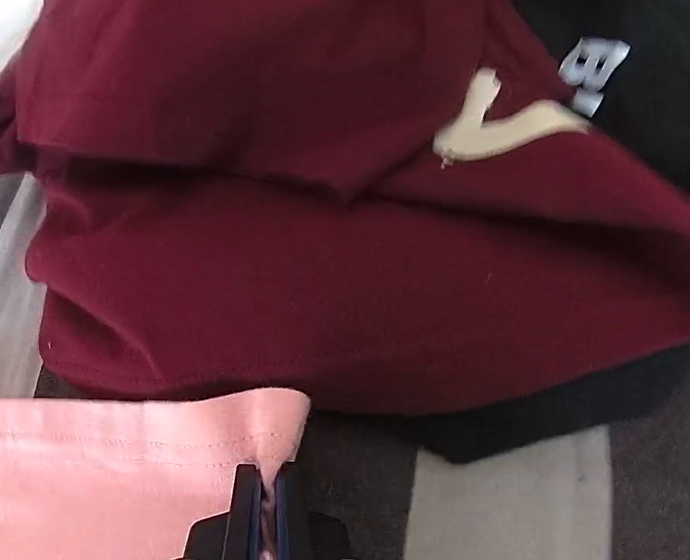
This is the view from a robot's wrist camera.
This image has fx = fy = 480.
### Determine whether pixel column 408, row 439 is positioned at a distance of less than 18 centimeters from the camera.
yep

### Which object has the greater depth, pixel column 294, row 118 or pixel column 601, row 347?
Probably pixel column 294, row 118.

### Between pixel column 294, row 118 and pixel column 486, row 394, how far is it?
The distance is about 10.9 centimeters.

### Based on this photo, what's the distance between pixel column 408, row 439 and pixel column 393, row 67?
Best guess: 12.6 centimeters.

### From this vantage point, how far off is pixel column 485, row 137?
I'd estimate 15.5 centimeters.

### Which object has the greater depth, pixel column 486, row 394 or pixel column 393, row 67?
Pixel column 393, row 67 lies farther out.

